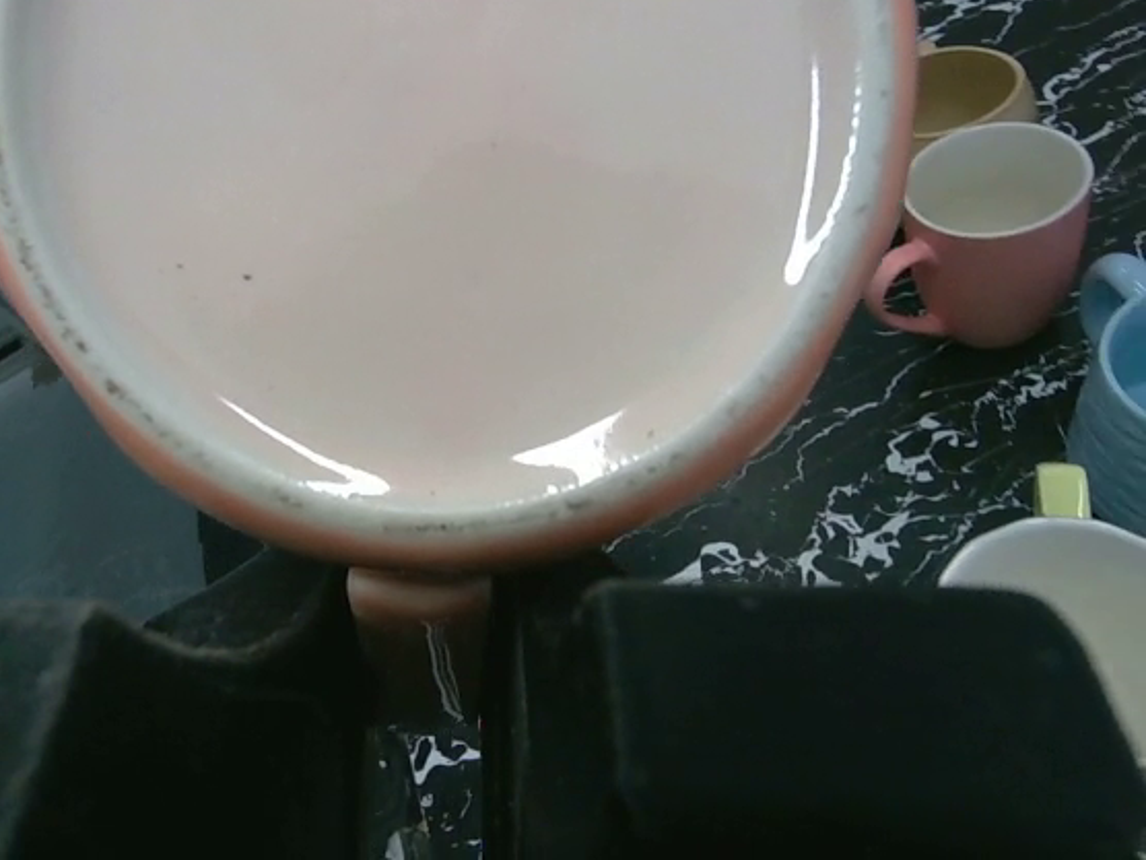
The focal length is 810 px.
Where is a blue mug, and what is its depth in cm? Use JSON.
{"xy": [1107, 436], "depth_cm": 34.3}
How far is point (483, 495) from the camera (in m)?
0.076
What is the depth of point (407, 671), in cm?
9.4
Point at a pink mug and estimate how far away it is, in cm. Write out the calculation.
Pixel: (996, 201)
Edge pixels: (950, 337), (1028, 124)
Apparent size = √((1028 - 950)² + (337 - 124)²) = 227 px
Real size ≈ 11.5 cm
Depth = focal length × real size / apparent size = 810 × 11.5 / 227 = 41.0 cm
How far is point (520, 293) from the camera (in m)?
0.080
